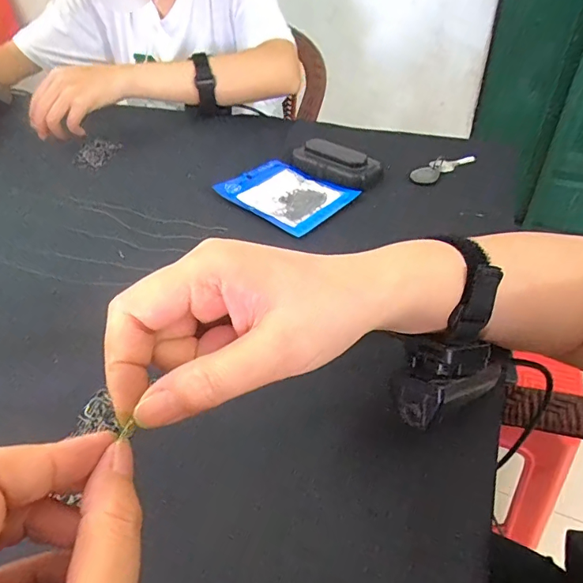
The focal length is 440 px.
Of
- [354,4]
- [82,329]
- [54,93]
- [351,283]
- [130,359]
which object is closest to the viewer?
[130,359]

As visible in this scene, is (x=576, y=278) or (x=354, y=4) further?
(x=354, y=4)

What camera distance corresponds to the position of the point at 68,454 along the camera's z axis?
5.67 inches

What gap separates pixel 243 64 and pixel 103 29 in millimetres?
377

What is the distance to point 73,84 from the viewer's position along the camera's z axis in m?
0.577

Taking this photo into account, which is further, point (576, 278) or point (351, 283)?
point (576, 278)

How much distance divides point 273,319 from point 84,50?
36.38 inches

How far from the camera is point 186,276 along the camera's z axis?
176mm

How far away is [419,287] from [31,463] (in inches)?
6.76

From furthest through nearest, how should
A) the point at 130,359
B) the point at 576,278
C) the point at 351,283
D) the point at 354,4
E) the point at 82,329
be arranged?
the point at 354,4
the point at 82,329
the point at 576,278
the point at 351,283
the point at 130,359

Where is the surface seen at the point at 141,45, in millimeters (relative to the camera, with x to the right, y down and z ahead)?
(-280, -460, 831)

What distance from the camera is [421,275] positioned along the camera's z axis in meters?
0.218

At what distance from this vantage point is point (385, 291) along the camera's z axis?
207 mm

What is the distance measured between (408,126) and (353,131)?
1.345 meters

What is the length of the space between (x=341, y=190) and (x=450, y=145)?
20.9 centimetres

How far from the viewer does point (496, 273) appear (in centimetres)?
24.0

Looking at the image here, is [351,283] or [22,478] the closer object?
[22,478]

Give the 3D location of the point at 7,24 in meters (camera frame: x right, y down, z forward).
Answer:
(-1.147, -1.076, 1.792)

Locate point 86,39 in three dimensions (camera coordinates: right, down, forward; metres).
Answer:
(-0.395, -0.485, 0.856)

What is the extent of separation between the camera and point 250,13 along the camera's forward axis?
0.719m

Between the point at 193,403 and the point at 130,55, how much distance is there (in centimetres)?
89.9

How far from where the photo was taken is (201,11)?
30.45 inches

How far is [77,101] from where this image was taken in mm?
585
